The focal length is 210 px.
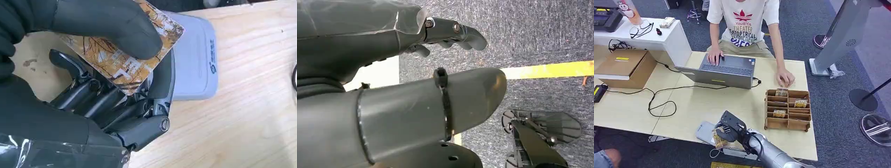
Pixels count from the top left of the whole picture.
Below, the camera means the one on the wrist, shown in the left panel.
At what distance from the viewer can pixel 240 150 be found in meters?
0.256

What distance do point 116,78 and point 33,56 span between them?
0.290 feet

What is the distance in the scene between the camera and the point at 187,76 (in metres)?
0.192

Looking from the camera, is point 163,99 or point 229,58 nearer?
point 163,99

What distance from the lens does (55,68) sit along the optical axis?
0.564 ft

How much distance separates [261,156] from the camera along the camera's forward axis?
0.893 ft

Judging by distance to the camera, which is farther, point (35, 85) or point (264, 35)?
point (264, 35)

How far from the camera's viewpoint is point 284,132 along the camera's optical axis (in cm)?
29.6

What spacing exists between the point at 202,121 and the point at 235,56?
0.097m

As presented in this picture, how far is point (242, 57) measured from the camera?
26.6 cm

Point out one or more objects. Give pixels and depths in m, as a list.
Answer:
- grey sensor (197, 56): 0.199 m

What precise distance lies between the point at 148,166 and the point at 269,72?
0.711ft

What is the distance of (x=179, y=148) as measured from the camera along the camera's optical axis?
0.716 ft

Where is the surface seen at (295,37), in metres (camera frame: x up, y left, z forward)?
(0.076, -0.240, 0.322)

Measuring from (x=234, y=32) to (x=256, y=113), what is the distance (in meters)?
0.113

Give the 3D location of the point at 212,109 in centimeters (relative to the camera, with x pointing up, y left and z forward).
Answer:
(-3.0, -7.6, 24.0)

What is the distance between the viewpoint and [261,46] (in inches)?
11.18

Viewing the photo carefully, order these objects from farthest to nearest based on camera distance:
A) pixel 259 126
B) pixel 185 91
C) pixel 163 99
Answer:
pixel 259 126 → pixel 185 91 → pixel 163 99
